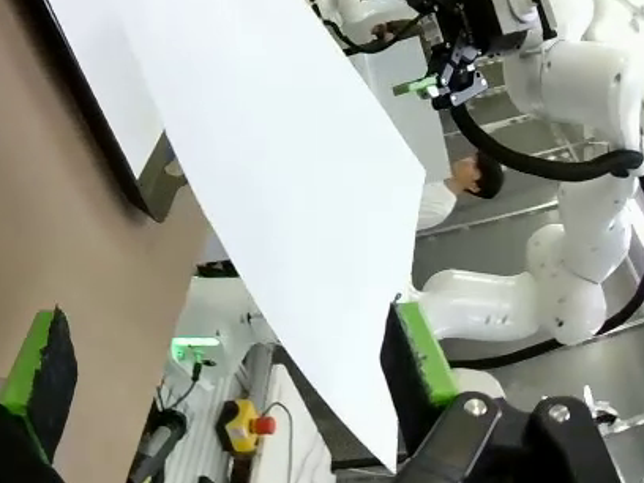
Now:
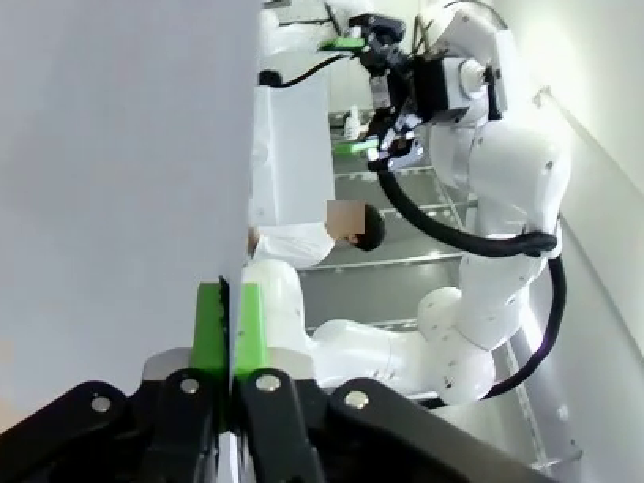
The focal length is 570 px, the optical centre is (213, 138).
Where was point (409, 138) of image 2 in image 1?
[470, 70]
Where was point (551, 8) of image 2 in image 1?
out of view
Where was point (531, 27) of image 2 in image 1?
out of view
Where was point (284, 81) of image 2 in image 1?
[379, 43]
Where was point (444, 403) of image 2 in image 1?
[561, 343]
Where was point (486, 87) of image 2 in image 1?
[536, 7]
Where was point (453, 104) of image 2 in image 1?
[507, 29]
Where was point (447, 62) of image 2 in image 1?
out of view
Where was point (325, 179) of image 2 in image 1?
[435, 135]
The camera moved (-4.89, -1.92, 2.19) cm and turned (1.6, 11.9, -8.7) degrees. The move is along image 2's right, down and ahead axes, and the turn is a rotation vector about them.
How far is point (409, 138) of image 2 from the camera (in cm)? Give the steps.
Same point in image 1: (470, 70)
Lens distortion: too large to triangulate
Depth by eye ≈ 54.1 cm
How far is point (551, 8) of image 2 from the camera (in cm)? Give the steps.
Same point in image 1: out of view, so can't triangulate
Depth by eye ≈ 290.7 cm
